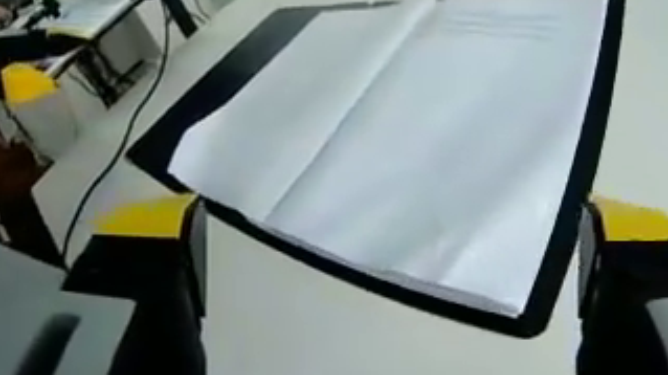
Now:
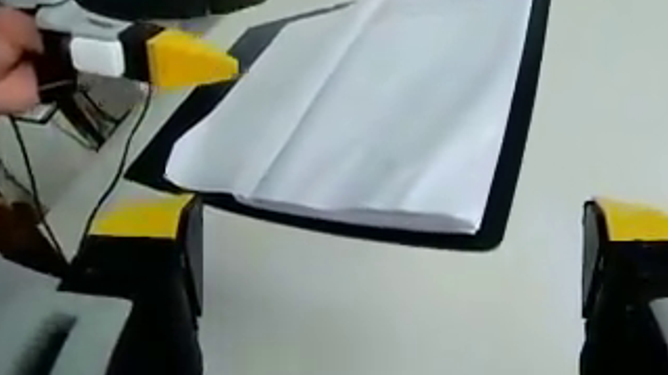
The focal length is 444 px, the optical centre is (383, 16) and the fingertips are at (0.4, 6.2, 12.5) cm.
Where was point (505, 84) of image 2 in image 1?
[567, 147]
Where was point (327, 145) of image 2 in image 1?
[356, 180]
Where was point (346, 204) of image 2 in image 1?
[374, 260]
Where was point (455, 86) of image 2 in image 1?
[511, 138]
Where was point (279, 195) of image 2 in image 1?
[296, 229]
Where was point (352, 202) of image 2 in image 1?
[382, 261]
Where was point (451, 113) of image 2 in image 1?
[504, 172]
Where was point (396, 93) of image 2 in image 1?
[445, 132]
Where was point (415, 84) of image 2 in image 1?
[467, 126]
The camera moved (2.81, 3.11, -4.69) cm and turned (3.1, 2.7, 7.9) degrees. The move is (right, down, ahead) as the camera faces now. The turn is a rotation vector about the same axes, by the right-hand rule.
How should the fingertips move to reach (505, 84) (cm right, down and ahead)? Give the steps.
Match in image 1: (567, 147)
Lens distortion: too large to triangulate
Depth ≈ 29.7 cm
Right of the camera ≈ 8.5 cm
Down from the camera ≈ 4.7 cm
From the fingertips = (right, down, depth) - fingertips = (8.5, 4.7, 29.7) - (0.4, 6.2, 12.5) = (8.1, -1.5, 17.2) cm
Would closing now pinch that exact spot? no
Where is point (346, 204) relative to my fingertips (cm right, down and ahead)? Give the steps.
Match in image 1: (374, 260)
Lens distortion: too large to triangulate
Depth ≈ 26.3 cm
Right of the camera ≈ -2.3 cm
Down from the camera ≈ 11.9 cm
From the fingertips = (right, down, depth) - fingertips = (-2.3, 11.9, 26.3) - (0.4, 6.2, 12.5) = (-2.7, 5.7, 13.8) cm
Would closing now pinch that exact spot? no
